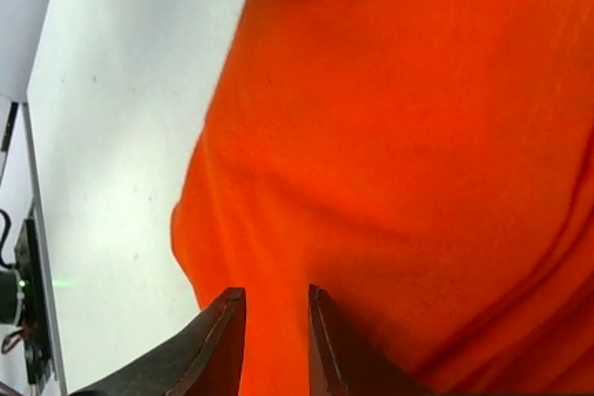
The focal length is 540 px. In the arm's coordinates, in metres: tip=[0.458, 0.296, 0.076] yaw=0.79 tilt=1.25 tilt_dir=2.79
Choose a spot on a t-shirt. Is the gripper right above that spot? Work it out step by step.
T-shirt: at (477, 109)
Where the gripper would land: (311, 302)
Error right in the picture ~ 0.058 m
Error up in the picture ~ 0.041 m
Picture right, in the arm's axes = (cos(yaw), sin(yaw)) = (cos(0.79), sin(0.79)) = (0.704, 0.710)
Picture up, in the arm's axes = (-sin(yaw), cos(yaw)) = (-0.710, 0.704)
Move = error right * picture right + error up * picture up = 0.058 * (0.704, 0.710) + 0.041 * (-0.710, 0.704) = (0.012, 0.070) m
Target = tip + move = (0.458, 0.296) + (0.012, 0.070) = (0.470, 0.366) m
Distance to move = sqrt(0.012**2 + 0.070**2) = 0.071 m
Lined up (within 0.02 m)? 0.071 >= 0.02, so no
